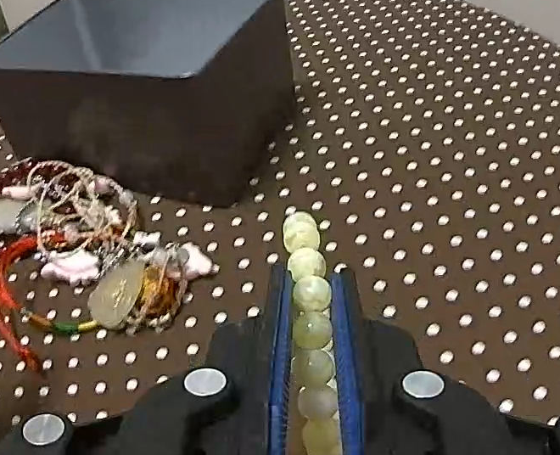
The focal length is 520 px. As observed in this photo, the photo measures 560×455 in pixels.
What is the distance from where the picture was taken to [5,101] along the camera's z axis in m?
0.233

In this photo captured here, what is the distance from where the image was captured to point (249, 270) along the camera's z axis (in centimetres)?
20.4

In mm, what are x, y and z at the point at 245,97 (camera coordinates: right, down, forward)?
(-15, -56, 223)

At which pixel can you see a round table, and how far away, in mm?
(480, 144), 233 mm

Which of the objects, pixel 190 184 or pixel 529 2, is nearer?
pixel 190 184

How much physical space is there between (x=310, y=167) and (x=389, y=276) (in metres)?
0.070

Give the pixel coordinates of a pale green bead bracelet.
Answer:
(312, 331)

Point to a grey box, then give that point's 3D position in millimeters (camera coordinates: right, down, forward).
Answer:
(149, 93), at (-50, -50, 192)

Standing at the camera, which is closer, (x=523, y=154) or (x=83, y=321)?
(x=83, y=321)

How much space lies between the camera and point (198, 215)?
228mm

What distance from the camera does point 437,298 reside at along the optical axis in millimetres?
181

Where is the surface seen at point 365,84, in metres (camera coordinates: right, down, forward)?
(0.047, -0.078, 0.281)

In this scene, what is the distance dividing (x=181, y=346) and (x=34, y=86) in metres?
0.133

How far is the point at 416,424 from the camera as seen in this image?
7.0 centimetres

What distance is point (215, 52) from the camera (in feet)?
0.629

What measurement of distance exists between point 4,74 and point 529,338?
247mm

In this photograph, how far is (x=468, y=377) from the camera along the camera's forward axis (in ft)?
0.518

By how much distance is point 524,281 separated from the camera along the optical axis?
0.179m

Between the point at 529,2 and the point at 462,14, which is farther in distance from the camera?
the point at 529,2

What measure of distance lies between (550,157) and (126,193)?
0.194m
